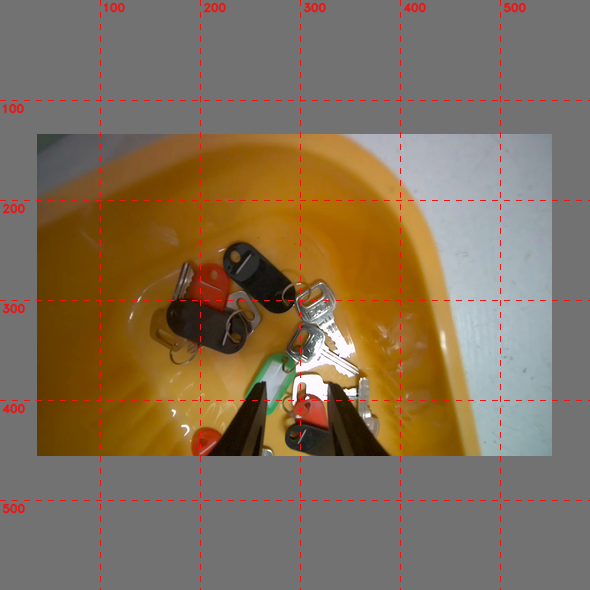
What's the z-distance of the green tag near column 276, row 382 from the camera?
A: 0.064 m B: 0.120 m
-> B
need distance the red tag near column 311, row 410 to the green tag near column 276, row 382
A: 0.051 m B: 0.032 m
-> B
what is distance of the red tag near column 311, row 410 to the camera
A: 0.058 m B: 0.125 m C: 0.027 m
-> B
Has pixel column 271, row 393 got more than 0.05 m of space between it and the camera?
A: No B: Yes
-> B
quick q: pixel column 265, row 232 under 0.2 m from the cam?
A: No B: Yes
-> B
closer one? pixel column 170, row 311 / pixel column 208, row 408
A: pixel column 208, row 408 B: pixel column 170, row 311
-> B
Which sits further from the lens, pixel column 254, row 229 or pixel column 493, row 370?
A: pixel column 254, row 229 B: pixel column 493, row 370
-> B
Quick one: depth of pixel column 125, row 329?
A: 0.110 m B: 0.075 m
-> A
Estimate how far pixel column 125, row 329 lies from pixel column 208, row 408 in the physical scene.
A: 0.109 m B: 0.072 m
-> B
